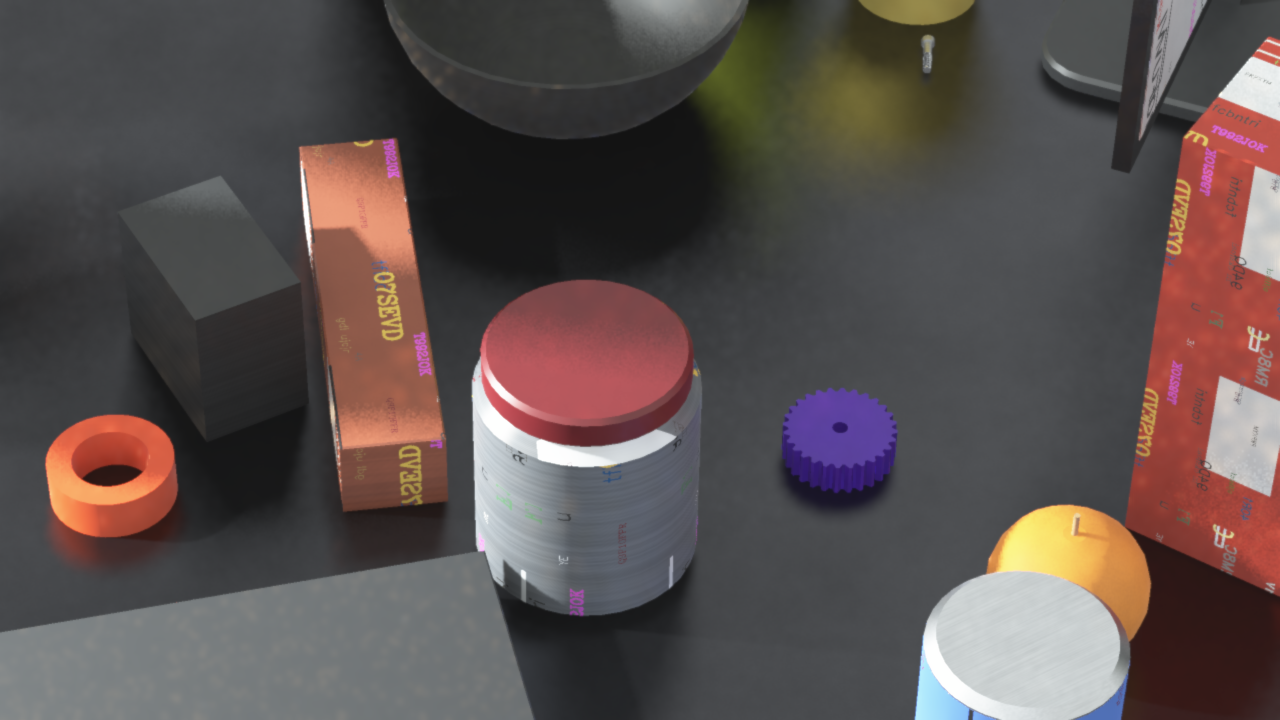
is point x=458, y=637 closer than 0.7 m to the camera no
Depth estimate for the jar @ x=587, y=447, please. approximately 1.40 m
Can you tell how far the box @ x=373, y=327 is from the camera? approximately 1.53 m
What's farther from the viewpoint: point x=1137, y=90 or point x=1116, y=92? point x=1116, y=92
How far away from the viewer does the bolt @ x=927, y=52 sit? approximately 1.72 m
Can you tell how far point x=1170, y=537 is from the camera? approximately 1.49 m
